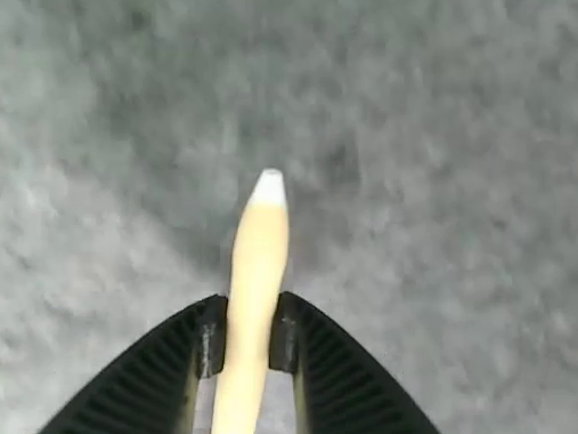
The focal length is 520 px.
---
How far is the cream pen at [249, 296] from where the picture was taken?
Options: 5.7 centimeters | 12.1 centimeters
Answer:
12.1 centimeters
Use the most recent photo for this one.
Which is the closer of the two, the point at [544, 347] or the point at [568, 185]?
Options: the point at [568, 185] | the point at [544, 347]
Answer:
the point at [568, 185]
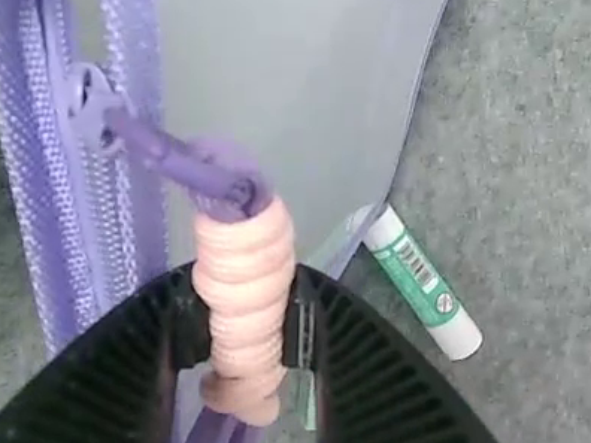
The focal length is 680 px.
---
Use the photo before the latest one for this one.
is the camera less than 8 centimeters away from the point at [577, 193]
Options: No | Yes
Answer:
No
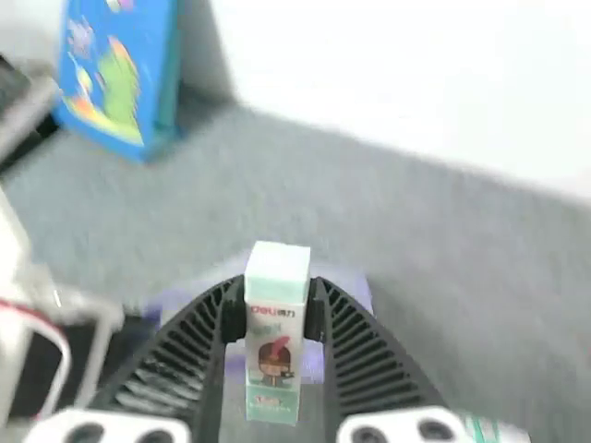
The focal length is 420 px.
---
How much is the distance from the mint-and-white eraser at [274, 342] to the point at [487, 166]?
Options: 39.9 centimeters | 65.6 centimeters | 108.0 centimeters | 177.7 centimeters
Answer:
39.9 centimeters
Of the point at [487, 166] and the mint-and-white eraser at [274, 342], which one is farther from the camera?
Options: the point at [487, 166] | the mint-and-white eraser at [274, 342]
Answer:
the point at [487, 166]
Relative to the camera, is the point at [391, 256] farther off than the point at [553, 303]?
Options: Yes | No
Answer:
Yes
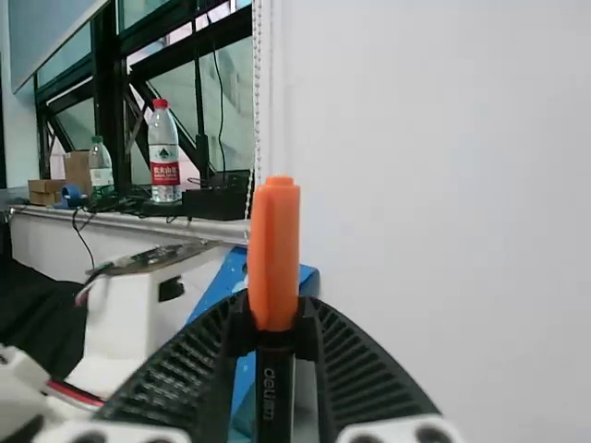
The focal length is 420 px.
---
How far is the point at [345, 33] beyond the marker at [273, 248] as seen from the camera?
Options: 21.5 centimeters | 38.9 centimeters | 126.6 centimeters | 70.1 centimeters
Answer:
38.9 centimeters
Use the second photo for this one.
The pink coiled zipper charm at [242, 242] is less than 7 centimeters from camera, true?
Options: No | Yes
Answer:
No
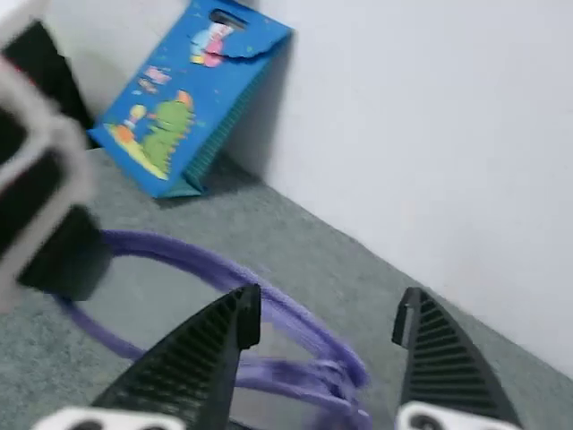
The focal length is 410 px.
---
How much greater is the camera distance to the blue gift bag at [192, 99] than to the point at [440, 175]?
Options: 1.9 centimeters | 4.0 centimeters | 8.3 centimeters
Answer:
8.3 centimeters
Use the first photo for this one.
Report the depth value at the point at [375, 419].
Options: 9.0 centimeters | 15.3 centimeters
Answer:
9.0 centimeters
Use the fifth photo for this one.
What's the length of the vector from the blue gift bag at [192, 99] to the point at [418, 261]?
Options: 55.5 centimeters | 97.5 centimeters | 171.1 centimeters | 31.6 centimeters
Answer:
31.6 centimeters
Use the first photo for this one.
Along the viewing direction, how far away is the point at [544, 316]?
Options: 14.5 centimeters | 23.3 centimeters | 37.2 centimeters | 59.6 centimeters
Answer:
14.5 centimeters
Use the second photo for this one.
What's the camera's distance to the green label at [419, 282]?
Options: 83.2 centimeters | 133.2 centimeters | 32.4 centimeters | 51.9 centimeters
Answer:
32.4 centimeters
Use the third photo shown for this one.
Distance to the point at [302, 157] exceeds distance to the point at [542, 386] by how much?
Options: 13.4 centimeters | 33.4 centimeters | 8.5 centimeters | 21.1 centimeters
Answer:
21.1 centimeters
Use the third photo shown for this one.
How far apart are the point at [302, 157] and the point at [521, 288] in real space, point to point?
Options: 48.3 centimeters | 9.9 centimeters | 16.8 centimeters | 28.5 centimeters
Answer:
28.5 centimeters
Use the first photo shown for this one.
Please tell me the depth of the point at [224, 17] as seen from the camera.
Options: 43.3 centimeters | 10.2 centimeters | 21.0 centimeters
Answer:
10.2 centimeters
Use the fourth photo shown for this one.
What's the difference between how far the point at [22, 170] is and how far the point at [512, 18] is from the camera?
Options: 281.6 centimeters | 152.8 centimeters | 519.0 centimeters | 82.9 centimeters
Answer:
152.8 centimeters
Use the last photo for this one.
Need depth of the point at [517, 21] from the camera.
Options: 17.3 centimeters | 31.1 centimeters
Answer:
31.1 centimeters
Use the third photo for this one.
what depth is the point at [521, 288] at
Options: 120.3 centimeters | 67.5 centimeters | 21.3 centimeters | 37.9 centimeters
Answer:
37.9 centimeters
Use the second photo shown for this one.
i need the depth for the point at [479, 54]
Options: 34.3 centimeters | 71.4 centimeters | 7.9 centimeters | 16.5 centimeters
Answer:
34.3 centimeters
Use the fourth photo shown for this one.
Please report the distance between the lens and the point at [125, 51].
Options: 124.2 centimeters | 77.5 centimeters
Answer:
124.2 centimeters
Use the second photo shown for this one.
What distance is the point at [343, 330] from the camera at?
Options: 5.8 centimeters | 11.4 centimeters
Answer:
11.4 centimeters
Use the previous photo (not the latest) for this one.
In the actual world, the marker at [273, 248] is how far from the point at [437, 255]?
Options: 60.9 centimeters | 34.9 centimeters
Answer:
34.9 centimeters
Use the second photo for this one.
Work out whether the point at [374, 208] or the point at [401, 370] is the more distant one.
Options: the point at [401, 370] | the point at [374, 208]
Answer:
the point at [374, 208]
